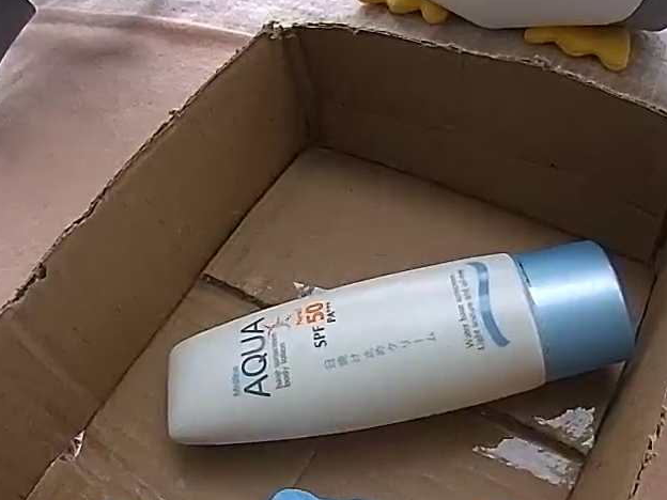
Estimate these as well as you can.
Which is true of the white lotion tube at pixel (435, 339) compared with the cardboard box at pixel (340, 155): it is farther from the camera, or it is closer to the camera? -> closer
For the cardboard box at pixel (340, 155) to reach the white lotion tube at pixel (435, 339), which vertical direction in the image does it need to move? -> down
Is the white lotion tube at pixel (435, 339) thinner than 0.02 m in width? (Y/N) -> N.
Holding the camera still, in which sideways direction must the white lotion tube at pixel (435, 339) be moved to be centred in the image? -> left
